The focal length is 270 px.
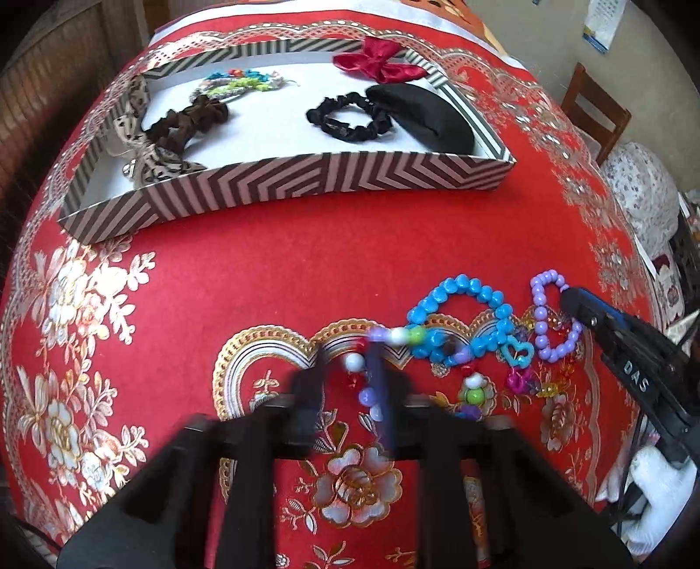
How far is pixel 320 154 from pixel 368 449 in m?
0.150

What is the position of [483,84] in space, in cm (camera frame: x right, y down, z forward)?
(21.3, -31.5, 29.1)

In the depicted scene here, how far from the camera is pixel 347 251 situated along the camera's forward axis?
0.151m

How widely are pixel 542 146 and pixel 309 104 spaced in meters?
0.303

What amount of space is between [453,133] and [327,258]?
0.436 feet

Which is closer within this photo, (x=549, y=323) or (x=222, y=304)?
(x=222, y=304)

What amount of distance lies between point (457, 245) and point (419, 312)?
6.0cm

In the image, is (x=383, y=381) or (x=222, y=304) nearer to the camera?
(x=383, y=381)

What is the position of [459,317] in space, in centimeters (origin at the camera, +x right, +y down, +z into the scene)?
(6.5, 1.8, 14.6)

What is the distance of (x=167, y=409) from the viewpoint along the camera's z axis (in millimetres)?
107

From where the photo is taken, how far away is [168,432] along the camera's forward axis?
102 millimetres

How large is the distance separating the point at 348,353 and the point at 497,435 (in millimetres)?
82

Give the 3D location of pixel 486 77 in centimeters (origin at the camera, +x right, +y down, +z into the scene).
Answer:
(22.6, -33.7, 29.3)

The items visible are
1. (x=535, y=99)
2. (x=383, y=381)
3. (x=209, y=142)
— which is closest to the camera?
(x=383, y=381)

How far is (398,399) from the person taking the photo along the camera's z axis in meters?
0.086

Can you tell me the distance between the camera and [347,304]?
140mm

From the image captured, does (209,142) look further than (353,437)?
Yes

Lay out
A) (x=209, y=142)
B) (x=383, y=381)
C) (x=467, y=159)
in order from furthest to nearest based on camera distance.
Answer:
1. (x=209, y=142)
2. (x=467, y=159)
3. (x=383, y=381)

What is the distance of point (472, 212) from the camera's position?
178mm

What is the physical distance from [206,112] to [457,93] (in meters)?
0.225

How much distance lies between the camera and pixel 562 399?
136 millimetres

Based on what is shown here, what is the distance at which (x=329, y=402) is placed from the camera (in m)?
0.122

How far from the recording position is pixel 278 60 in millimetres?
221
